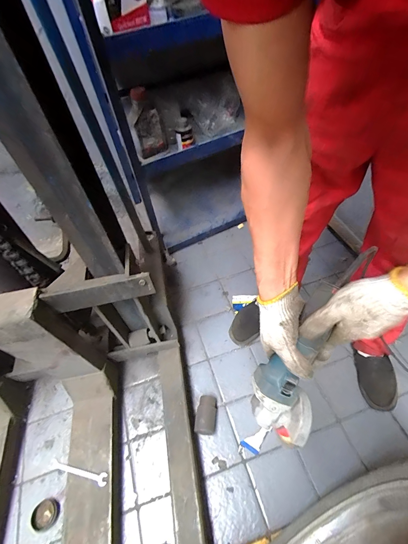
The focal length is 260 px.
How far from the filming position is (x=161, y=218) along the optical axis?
126.9 cm

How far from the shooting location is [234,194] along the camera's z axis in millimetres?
1299

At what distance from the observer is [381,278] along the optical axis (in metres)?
0.346

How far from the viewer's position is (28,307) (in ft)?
1.694

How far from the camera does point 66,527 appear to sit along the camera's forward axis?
0.642 meters

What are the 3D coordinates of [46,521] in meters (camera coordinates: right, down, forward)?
(-0.414, 0.655, 0.695)

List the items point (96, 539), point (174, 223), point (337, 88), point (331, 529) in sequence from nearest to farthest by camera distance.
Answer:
point (337, 88) < point (331, 529) < point (96, 539) < point (174, 223)

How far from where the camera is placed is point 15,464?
780 mm

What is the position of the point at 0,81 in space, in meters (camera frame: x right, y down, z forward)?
(-0.244, -0.228, 0.316)

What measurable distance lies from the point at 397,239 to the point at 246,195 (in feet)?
1.461

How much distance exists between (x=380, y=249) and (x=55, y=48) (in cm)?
81.4

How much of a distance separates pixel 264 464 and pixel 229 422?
138 mm

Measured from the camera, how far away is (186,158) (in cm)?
96.7

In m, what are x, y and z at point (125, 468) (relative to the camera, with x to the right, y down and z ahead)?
(-0.225, 0.565, 0.760)

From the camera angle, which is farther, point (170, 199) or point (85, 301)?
point (170, 199)

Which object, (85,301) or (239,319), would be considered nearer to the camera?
(85,301)

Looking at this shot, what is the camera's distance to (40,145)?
0.381m

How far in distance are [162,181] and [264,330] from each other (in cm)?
113.0

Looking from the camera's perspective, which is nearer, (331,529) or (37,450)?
(331,529)

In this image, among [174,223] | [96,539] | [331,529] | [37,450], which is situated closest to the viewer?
[331,529]

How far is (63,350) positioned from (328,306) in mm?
583

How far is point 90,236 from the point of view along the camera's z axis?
0.520 metres

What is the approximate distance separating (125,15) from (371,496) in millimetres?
1248
